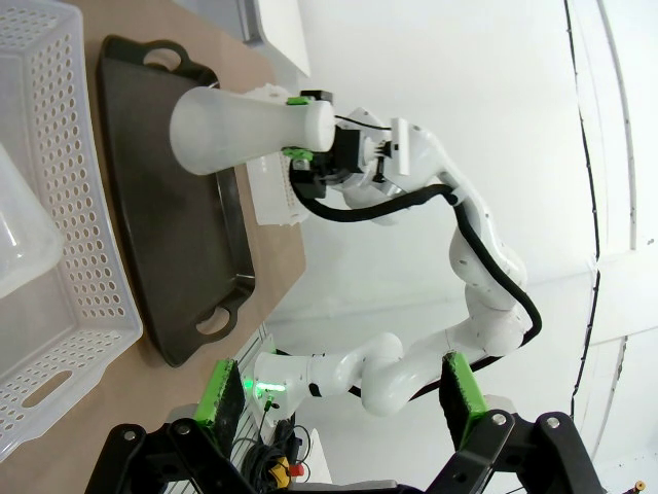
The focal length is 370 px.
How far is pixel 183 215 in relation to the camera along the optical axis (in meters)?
0.492

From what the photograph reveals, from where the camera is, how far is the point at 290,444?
1.106 m

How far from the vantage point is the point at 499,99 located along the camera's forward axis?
1.416m

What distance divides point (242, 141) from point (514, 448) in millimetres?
377

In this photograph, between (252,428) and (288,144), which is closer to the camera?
(288,144)

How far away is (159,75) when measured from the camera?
447 millimetres

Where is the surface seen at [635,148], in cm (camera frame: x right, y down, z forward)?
(146.2, -49.0, 129.0)

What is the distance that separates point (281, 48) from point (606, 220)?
62.57 inches

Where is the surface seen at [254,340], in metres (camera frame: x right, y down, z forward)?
(-0.209, 0.248, 1.013)

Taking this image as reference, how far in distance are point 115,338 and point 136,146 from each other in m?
0.242

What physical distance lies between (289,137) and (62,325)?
290mm

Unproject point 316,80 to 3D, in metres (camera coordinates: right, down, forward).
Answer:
(-0.057, -0.763, 1.549)

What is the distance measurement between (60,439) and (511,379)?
1958mm

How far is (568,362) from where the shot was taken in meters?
1.620

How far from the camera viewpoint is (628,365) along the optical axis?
1.540 m

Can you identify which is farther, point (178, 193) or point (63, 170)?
point (178, 193)

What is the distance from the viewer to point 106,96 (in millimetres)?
325

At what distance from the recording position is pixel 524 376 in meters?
1.689

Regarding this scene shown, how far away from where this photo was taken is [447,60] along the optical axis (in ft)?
4.668

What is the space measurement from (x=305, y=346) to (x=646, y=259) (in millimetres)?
1852

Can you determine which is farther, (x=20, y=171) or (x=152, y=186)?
(x=152, y=186)

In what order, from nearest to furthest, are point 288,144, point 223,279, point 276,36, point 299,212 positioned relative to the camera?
point 288,144, point 223,279, point 299,212, point 276,36

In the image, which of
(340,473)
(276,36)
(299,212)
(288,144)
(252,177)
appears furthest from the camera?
(340,473)
